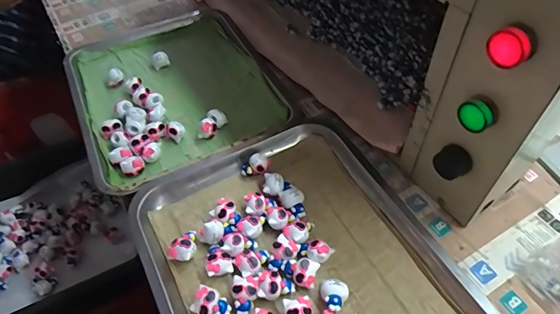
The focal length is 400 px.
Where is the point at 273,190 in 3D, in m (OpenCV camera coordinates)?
(-0.007, 0.036, 0.436)

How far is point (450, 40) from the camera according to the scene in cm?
32.4

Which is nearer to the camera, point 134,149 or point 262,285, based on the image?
point 262,285

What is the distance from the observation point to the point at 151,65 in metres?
0.612

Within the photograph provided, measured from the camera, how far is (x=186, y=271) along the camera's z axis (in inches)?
15.74

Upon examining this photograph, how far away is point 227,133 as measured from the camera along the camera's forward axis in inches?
20.19

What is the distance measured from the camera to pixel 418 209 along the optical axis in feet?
1.433

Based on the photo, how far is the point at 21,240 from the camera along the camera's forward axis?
27.31 inches

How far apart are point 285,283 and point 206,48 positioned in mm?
414

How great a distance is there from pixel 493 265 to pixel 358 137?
21.0cm

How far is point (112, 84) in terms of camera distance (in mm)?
582

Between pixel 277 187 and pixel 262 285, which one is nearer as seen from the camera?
pixel 262 285

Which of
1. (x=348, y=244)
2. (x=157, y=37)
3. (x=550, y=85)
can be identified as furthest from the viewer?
(x=157, y=37)

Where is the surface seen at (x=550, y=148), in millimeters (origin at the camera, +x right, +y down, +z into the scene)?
(320, -10, 469)

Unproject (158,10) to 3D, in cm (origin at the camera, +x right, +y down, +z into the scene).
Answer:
(-22.7, -27.5, 75.0)

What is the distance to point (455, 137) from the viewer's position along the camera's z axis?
1.225 feet

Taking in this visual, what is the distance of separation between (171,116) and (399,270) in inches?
13.65

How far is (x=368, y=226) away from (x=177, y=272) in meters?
0.202

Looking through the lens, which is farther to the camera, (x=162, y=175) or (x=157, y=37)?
(x=157, y=37)

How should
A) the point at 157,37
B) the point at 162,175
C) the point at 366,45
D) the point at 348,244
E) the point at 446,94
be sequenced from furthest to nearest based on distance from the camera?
the point at 157,37, the point at 366,45, the point at 162,175, the point at 348,244, the point at 446,94

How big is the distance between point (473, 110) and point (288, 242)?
20.5 centimetres

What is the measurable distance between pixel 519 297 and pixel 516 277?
0.069 feet

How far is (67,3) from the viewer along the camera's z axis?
772 mm
